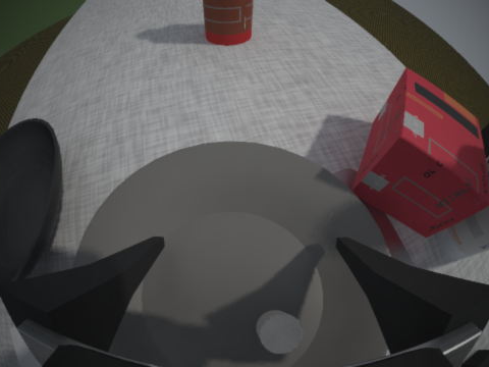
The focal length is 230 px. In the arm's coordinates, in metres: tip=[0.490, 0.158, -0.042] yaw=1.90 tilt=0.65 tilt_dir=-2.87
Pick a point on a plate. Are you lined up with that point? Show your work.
Plate: at (238, 258)
Where the gripper would land if it went straight down: (249, 249)
Offset right in the image ≈ -0.006 m
Offset up in the image ≈ -0.006 m
Image right, in the arm's axes = (cos(yaw), sin(yaw)) = (cos(1.90), sin(1.90)) = (-0.323, 0.946)
Image up, in the arm's axes = (-sin(yaw), cos(yaw)) = (-0.946, -0.323)
Move = offset right × image right + offset up × image up = -0.006 × (-0.323, 0.946) + (-0.006) × (-0.946, -0.323) = (0.008, -0.004) m
Target = tip + move = (0.490, 0.158) + (0.008, -0.004) = (0.498, 0.154) m
Distance to move = √(0.008² + (-0.004)²) = 0.009 m
Lined up (within 0.02 m)? 0.009 < 0.02, so yes
